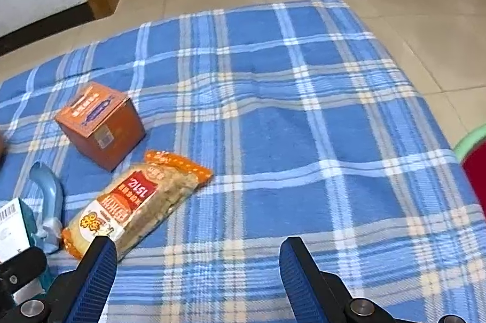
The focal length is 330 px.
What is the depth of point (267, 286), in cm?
17.2
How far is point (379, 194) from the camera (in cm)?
18.5
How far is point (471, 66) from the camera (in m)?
0.92
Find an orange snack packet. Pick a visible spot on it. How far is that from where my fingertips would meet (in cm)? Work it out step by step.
Where the fingertips would meet: at (203, 248), depth ≈ 12.9 cm
Orange snack packet: at (144, 195), depth ≈ 20.2 cm
Ahead = object depth - fingertip depth = 20.2 - 12.9 = 7.3 cm
Right of the fingertips ≈ -3.6 cm
Down from the fingertips ≈ -1.2 cm
Total distance = √(ahead² + right² + down²) = √(7.3² + (-3.6)² + (-1.2)²) = 8.2 cm
